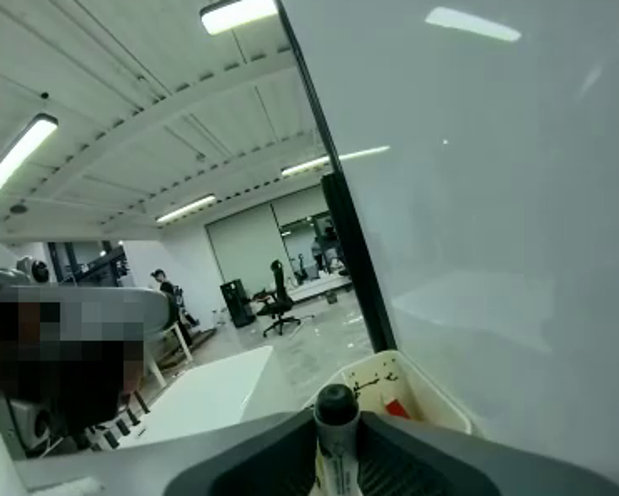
Depth estimate for pixel <209, 171>, please. In m, please. No need to be exact.

3.9 meters

Depth estimate for pixel <301, 343>, please. In m, please. No need to be exact.

3.0 meters

Estimate the camera's range to pixel <206, 149>. In m, please. No need to be exact.

3.4 meters

Depth of pixel <347, 249> from the viewer? In m, please. No need to be exact.

0.2 meters

